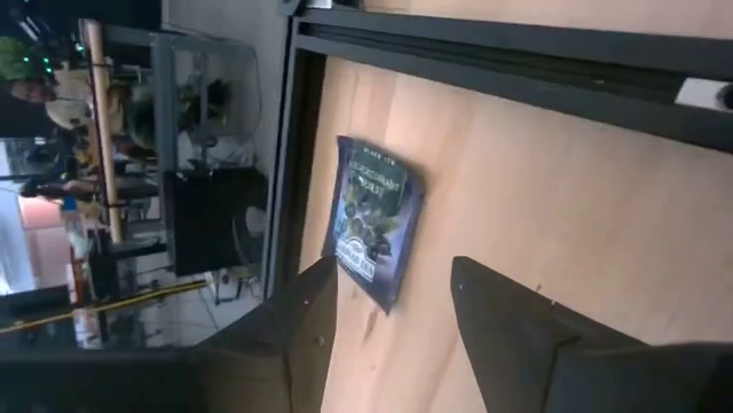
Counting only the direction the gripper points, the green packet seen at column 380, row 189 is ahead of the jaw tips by 7.7 cm.
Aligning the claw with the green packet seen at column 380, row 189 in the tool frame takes 0.2 cm left and 0.1 cm up.
